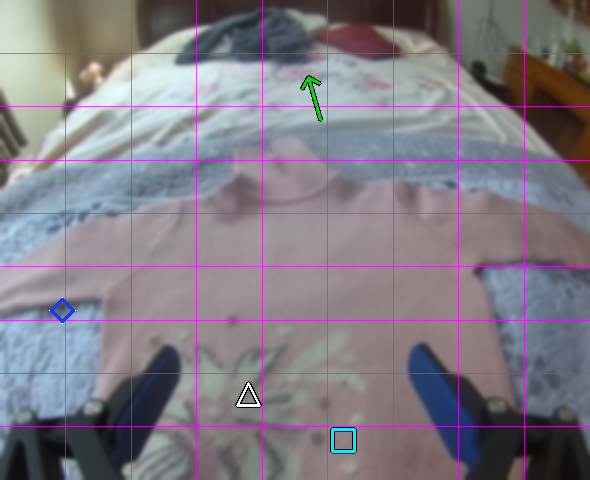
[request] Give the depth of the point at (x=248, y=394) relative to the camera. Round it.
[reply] 9 inches
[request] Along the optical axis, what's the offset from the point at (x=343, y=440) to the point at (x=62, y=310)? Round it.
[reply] 3 inches
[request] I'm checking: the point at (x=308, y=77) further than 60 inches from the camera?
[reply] no
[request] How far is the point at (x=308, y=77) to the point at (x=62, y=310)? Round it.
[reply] 34 inches
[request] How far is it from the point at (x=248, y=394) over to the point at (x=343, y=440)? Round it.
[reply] 4 inches
